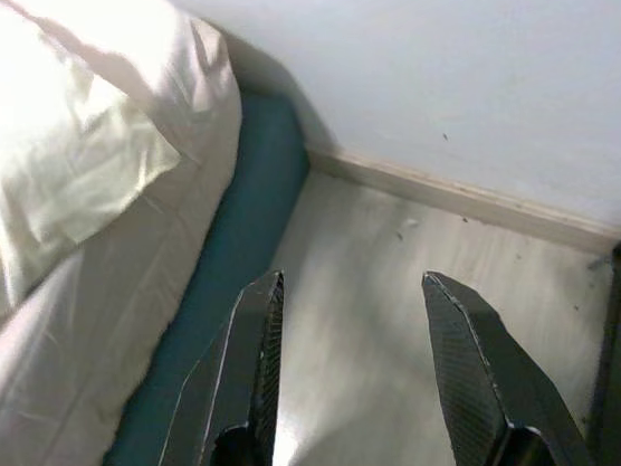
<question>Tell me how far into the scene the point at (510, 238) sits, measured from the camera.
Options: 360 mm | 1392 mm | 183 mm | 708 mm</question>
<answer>708 mm</answer>
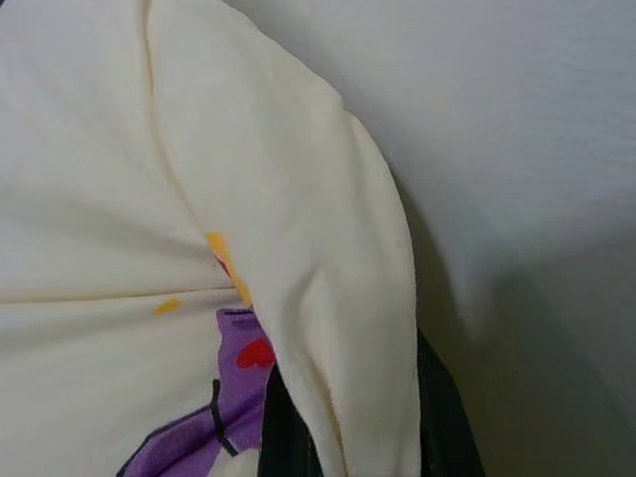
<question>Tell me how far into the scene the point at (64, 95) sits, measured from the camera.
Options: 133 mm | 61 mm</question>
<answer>133 mm</answer>
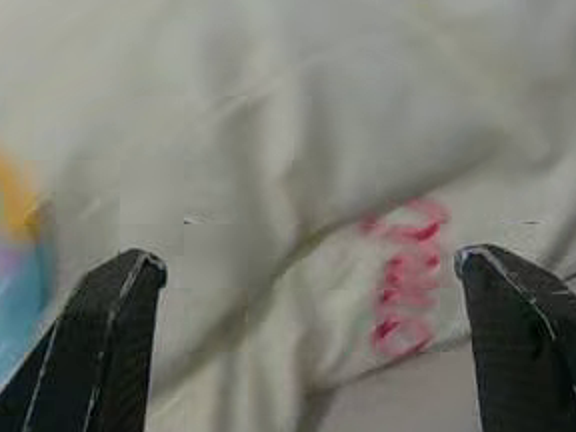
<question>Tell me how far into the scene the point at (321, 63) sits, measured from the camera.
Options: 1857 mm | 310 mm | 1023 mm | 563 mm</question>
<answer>310 mm</answer>
